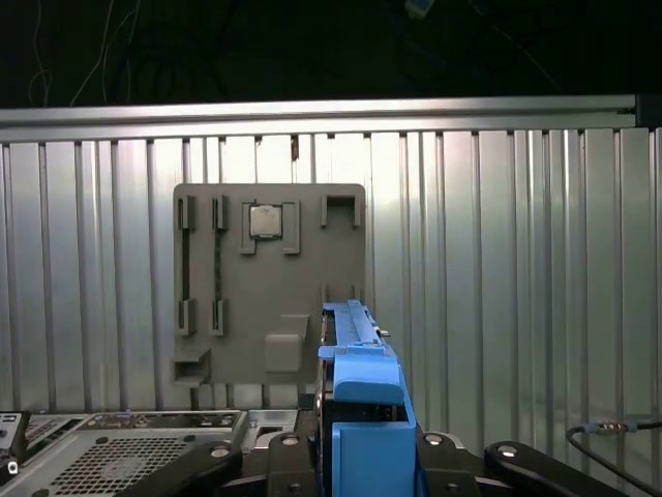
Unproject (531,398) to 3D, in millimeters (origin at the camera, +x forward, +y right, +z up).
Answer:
(457, 225, -162)

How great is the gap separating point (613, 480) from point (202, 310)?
1.644 feet

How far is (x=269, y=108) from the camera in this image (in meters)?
0.449

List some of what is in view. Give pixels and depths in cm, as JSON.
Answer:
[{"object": "disk", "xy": [357, 378], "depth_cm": 10.8}, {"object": "flat grey slotted fixture plate", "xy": [270, 312], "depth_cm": 44.5}, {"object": "ribbed silver metal table", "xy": [497, 260], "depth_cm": 45.4}]

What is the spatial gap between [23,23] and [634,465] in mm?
1836

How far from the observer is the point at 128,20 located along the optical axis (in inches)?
49.48

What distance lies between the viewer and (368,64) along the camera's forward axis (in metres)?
1.254

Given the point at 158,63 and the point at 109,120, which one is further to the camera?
the point at 158,63

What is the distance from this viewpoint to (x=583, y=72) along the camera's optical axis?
1.261 meters

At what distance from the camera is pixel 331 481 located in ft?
0.342

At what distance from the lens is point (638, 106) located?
1.480ft

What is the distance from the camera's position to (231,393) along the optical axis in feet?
1.490

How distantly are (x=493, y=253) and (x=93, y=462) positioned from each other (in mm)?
435

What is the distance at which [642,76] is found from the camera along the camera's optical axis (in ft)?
4.131

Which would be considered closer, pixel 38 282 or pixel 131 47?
pixel 38 282

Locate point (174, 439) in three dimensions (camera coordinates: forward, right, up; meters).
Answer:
(0.378, -0.146, -0.173)

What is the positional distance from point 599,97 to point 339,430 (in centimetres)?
50.7
